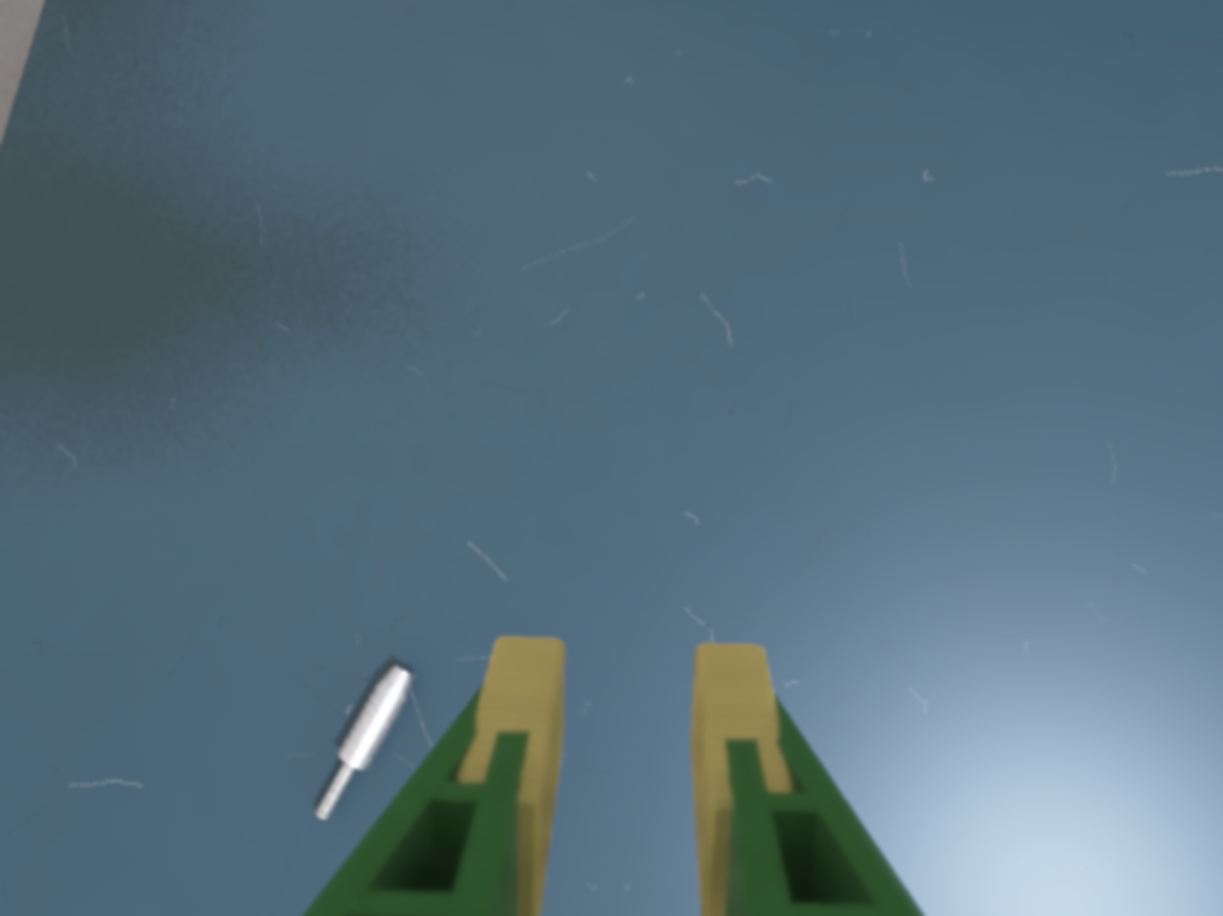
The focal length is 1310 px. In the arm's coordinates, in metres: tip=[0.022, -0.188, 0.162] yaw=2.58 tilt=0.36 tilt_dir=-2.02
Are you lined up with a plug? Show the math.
Plug: pixel (370, 731)
Spot straight below the gripper: (669, 603)
Gap right in the picture ≈ -0.081 m
Gap up in the picture ≈ -0.038 m
Picture right, in the arm's axes = (cos(yaw), sin(yaw)) = (cos(2.58), sin(2.58)) = (-0.846, 0.533)
Picture up, in the arm's axes = (-sin(yaw), cos(yaw)) = (-0.533, -0.846)
Move = gap right × picture right + gap up × picture up = -0.081 × (-0.846, 0.533) + (-0.038) × (-0.533, -0.846) = (0.089, -0.011) m
New position = tip + move = (0.022, -0.188) + (0.089, -0.011) = (0.111, -0.199) m
Distance to move = √(0.089² + (-0.011)²) = 0.090 m
Lined up (within 0.02 m)? 0.090 ≥ 0.02, so no
